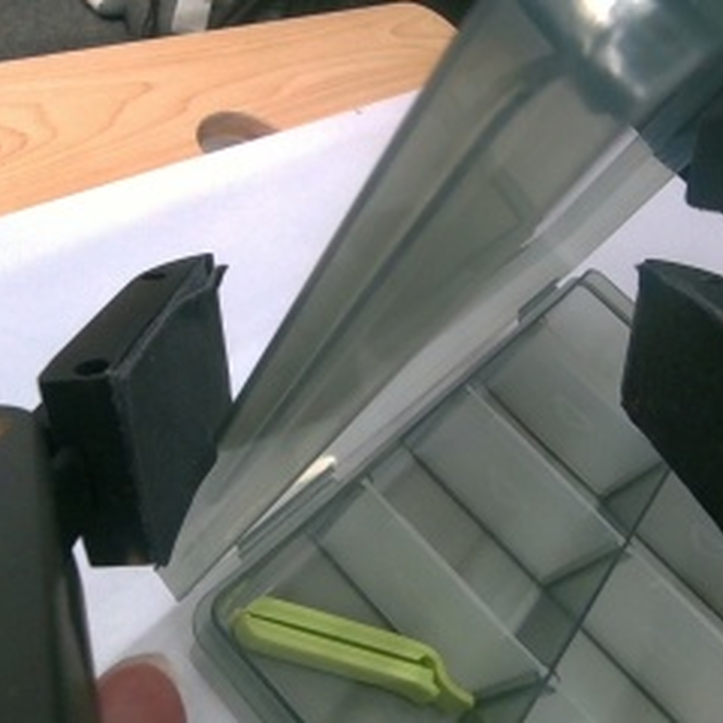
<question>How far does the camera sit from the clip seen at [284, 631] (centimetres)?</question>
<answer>Roughly 16.4 centimetres</answer>
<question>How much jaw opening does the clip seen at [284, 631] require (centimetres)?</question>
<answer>Roughly 1.3 centimetres</answer>
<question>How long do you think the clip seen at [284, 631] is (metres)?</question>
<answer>Roughly 0.060 metres</answer>
